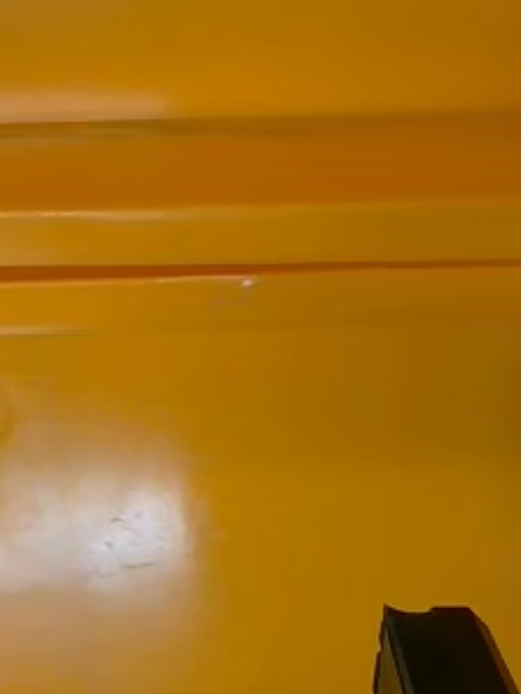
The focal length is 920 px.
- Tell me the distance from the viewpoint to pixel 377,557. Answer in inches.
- It's roughly 13.5 in from the lens.
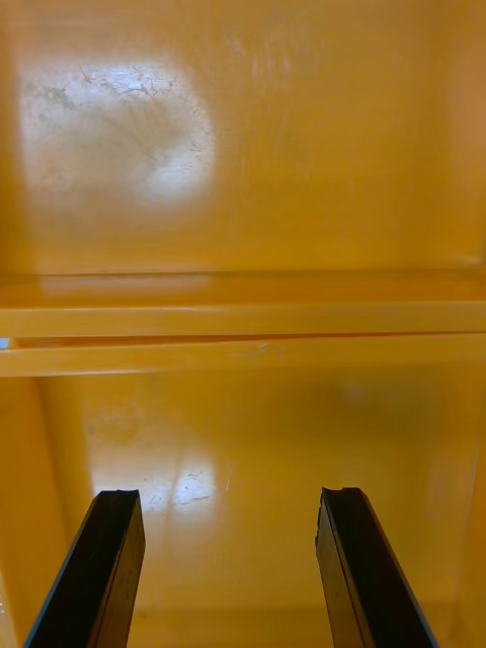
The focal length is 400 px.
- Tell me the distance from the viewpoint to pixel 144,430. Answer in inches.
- It's roughly 10.7 in from the lens.
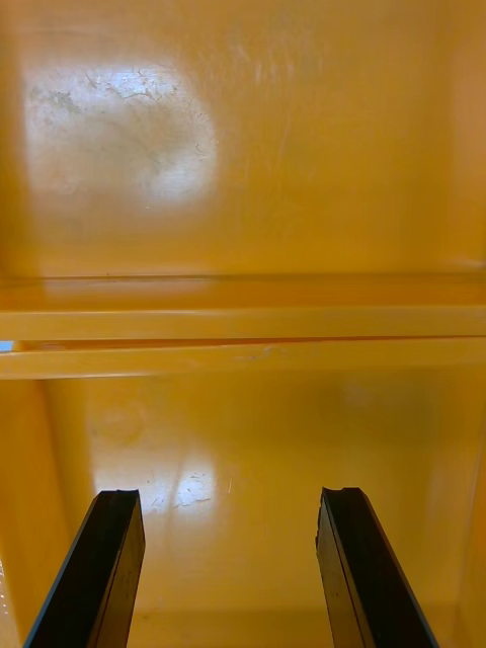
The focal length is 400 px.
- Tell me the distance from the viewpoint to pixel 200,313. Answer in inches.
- It's roughly 7.3 in from the lens.
